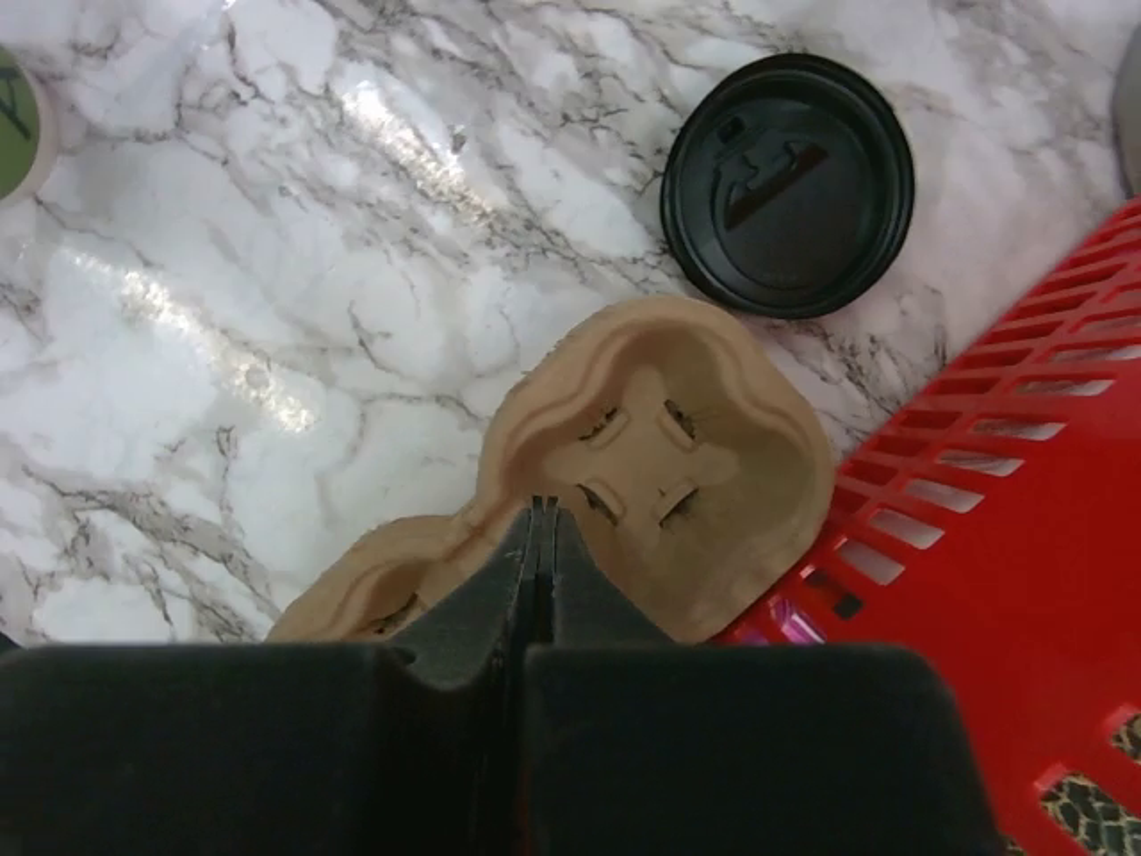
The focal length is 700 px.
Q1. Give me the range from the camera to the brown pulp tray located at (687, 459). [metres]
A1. 0.267 m

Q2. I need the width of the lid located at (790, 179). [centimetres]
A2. 9.2 cm

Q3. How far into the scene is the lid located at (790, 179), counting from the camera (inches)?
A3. 10.4 in

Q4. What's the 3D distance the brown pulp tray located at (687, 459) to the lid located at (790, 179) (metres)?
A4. 0.113 m

